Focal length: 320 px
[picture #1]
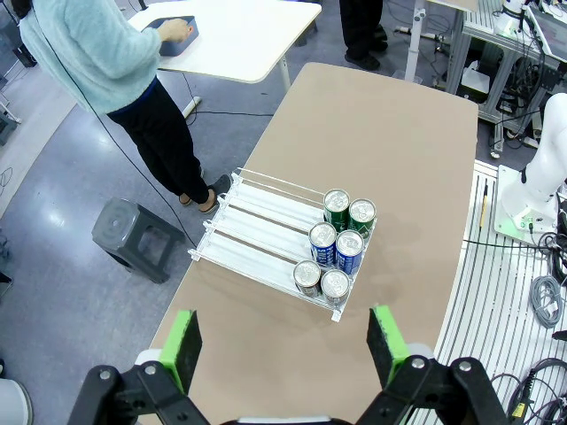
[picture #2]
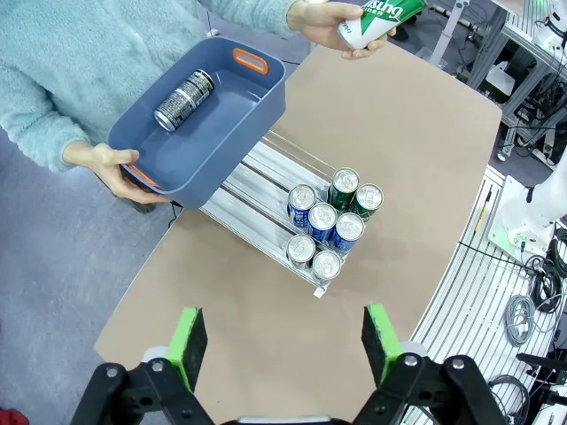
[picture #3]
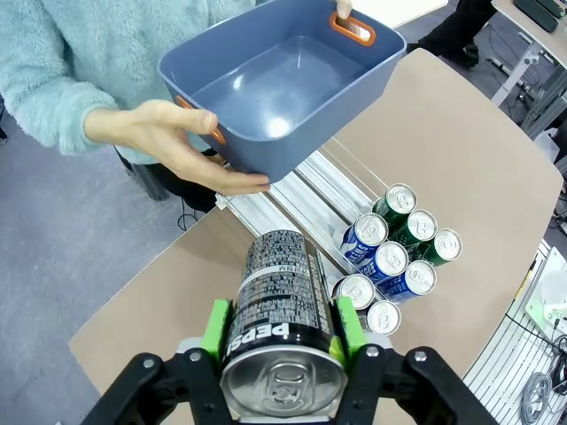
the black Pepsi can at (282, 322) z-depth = 10.8 cm
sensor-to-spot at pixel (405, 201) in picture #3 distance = 47.7 cm
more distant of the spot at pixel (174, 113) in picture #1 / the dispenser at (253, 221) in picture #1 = the spot at pixel (174, 113) in picture #1
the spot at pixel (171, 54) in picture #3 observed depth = 33.4 cm
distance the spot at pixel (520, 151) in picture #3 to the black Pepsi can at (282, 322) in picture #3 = 90.1 cm
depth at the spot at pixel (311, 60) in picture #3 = 45.9 cm
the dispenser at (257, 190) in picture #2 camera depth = 73.1 cm
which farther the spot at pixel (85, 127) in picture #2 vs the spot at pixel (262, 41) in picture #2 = the spot at pixel (262, 41) in picture #2
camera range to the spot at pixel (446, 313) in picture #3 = 55.4 cm
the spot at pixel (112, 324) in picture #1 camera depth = 161.3 cm
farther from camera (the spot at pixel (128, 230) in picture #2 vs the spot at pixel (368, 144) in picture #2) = the spot at pixel (128, 230) in picture #2
